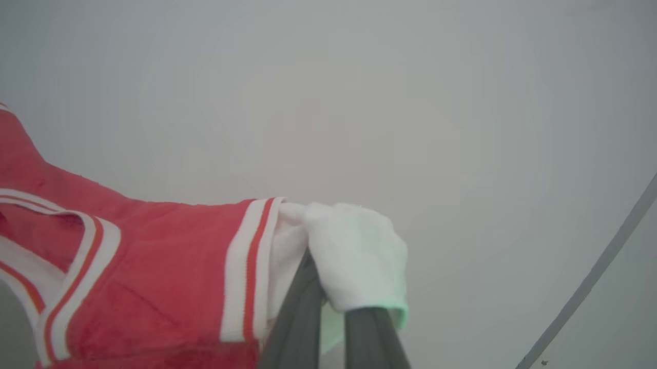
Prompt: Give me the depth of the spot at <603, 310>. Use meters. Leave out the unit.
Response: 0.448

